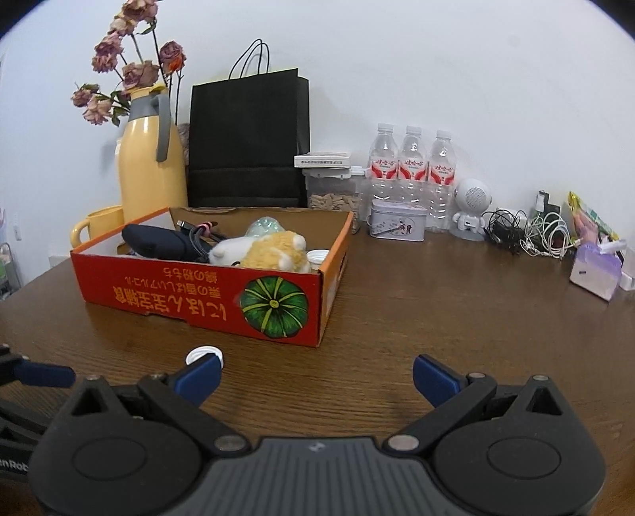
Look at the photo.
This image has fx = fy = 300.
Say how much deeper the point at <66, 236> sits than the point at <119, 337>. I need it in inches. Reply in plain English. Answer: Depth difference is 24.4 inches.
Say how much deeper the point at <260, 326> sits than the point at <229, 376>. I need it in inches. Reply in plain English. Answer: Depth difference is 1.4 inches.
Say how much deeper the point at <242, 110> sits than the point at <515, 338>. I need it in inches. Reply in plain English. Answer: Depth difference is 9.8 inches.
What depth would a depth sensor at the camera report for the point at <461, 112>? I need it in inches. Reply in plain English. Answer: It's 20.4 inches away.
